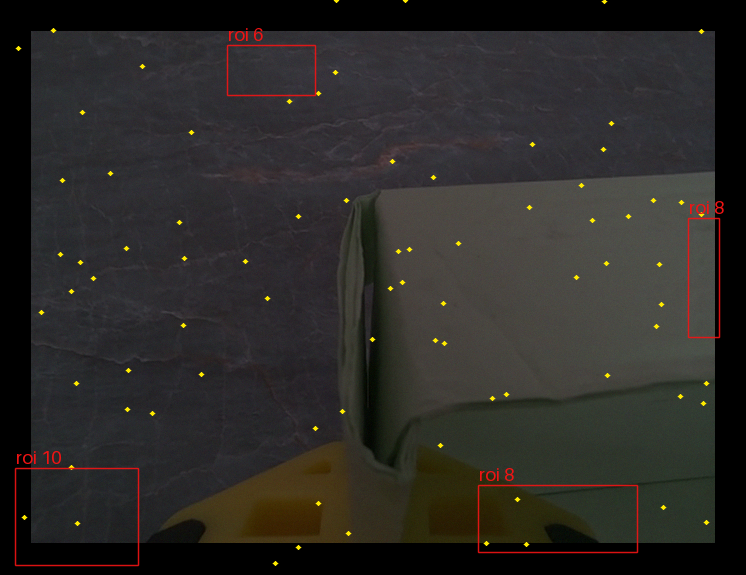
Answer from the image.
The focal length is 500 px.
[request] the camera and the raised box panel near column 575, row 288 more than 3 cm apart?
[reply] Yes.
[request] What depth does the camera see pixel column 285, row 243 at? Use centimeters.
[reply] 23.0 cm.
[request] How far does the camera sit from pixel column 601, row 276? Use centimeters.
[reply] 7.0 cm.
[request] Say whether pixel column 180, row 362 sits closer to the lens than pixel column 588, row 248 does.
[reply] No.
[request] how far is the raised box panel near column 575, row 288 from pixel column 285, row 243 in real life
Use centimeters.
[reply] 17.7 cm.
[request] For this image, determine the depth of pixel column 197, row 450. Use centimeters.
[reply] 17.5 cm.
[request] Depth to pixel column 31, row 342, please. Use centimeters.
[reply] 18.4 cm.
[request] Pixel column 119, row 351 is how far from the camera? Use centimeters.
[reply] 18.9 cm.
